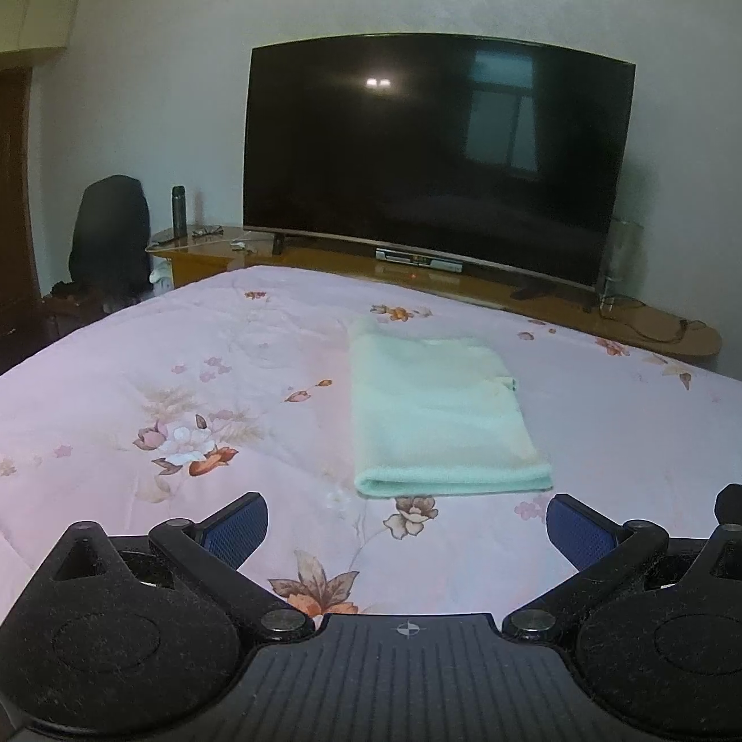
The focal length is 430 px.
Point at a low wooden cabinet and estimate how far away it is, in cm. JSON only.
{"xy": [637, 320], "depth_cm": 110.0}
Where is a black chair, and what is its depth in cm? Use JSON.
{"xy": [109, 234], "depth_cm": 168.7}
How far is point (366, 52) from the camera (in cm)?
93.7
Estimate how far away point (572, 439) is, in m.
0.447
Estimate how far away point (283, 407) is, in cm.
43.7
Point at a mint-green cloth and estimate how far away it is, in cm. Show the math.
Position in the image: (438, 411)
Opposite edges: (351, 411), (518, 405)
Span in the image = √((518 − 351)² + (411 − 405)²) = 167 px
True span ≈ 17.5 cm
Distance = focal length × true span / span in the image = 430 × 17.5 / 167 = 45.1 cm
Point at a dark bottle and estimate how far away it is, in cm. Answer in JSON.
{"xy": [179, 209], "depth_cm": 148.5}
